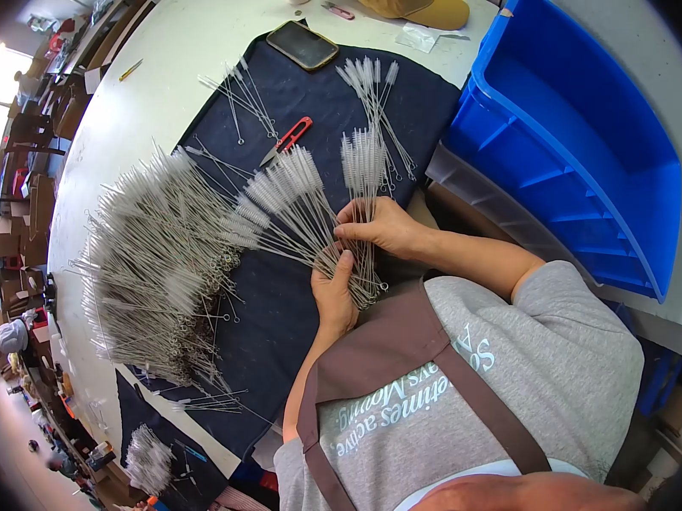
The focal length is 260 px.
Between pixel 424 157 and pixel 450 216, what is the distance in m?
0.635

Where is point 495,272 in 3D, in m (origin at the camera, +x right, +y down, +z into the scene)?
(0.205, 0.023, 0.305)

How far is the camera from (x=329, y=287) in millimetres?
351

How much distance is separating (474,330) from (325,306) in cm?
20.1

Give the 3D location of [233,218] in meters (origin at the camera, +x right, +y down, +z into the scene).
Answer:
(-0.150, -0.051, 0.340)

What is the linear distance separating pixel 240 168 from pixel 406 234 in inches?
12.70

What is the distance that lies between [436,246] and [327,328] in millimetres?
180

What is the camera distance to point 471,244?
1.001ft

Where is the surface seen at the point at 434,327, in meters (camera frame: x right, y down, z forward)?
(0.089, 0.070, 0.234)

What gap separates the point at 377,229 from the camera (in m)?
0.314

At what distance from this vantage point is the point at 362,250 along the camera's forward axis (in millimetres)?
359

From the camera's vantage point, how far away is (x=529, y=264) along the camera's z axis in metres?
0.286

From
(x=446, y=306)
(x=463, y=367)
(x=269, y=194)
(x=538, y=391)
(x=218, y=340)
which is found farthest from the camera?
(x=218, y=340)

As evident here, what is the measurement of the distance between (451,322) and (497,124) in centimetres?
28.8

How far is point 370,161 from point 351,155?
4.33 inches

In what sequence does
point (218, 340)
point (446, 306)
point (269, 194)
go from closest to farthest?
point (446, 306) → point (269, 194) → point (218, 340)

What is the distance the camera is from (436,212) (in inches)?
38.47

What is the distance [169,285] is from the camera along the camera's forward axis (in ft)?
1.154

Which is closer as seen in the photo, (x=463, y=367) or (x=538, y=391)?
(x=538, y=391)

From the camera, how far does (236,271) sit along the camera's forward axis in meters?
0.451

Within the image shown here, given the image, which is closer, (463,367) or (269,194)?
(463,367)

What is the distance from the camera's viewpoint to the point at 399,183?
405 mm
